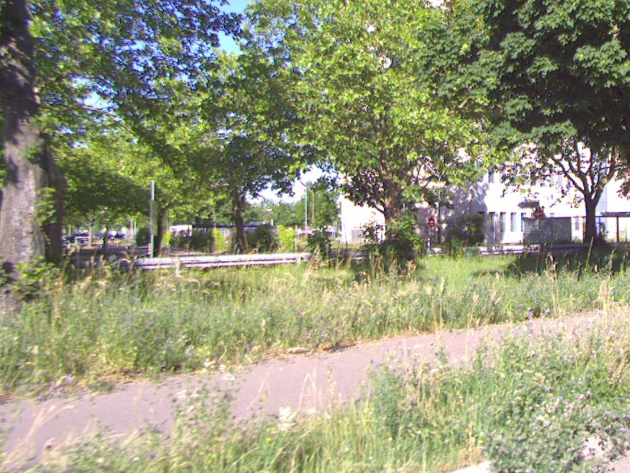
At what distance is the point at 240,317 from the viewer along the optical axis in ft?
25.0

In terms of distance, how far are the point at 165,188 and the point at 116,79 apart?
28.5 metres

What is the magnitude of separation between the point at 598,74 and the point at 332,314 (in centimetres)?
618

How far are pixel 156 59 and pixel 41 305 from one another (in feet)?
46.4

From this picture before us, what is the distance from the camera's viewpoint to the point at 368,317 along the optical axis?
341 inches

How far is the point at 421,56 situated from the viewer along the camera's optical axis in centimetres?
1381

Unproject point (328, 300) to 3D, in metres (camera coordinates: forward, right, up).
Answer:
(8.59, 0.18, -0.73)

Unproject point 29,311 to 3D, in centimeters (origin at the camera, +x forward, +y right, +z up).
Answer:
(733, -267, -67)

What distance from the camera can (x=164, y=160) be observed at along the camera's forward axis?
76.4 feet

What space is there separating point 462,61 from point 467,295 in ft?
18.5

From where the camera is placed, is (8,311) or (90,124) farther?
(90,124)

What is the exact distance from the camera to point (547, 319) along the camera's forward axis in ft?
31.0

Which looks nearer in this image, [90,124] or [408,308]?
[408,308]

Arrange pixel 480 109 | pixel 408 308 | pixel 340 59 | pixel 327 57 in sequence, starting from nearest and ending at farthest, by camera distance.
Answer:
pixel 408 308 < pixel 327 57 < pixel 340 59 < pixel 480 109

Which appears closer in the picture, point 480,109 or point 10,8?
point 10,8

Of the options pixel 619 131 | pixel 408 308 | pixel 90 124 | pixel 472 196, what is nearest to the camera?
pixel 408 308

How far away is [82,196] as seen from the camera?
156 feet

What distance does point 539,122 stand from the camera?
13705mm

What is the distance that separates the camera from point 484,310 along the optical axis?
31.3ft

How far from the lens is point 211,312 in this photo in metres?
7.75

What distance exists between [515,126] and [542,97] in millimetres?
795

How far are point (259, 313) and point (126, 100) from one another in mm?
16340

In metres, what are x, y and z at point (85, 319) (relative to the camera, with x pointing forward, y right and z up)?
(7.40, -2.19, -0.77)
